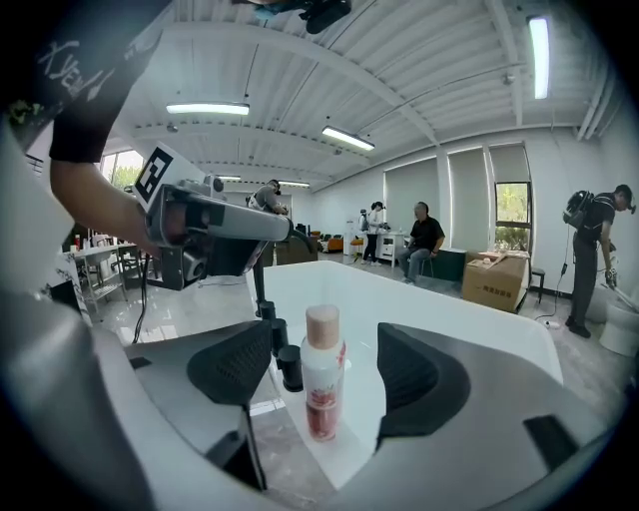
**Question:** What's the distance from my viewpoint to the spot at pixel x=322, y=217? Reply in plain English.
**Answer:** Depth: 6.09 m.

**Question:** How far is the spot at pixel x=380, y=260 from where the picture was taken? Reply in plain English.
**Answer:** Estimated at 3.95 m.

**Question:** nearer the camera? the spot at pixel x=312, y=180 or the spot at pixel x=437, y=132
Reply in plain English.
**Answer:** The spot at pixel x=437, y=132, it seems.

